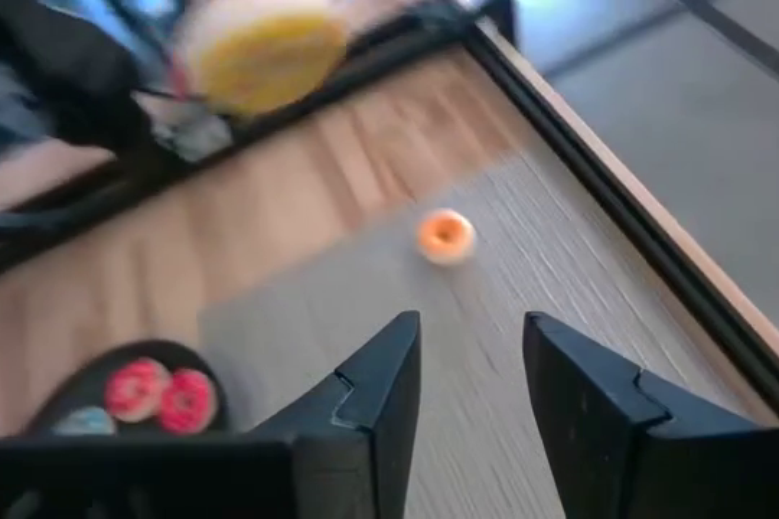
the orange donut at (446, 237) less than 400 mm from the end effector fingertips
Yes or no?

yes

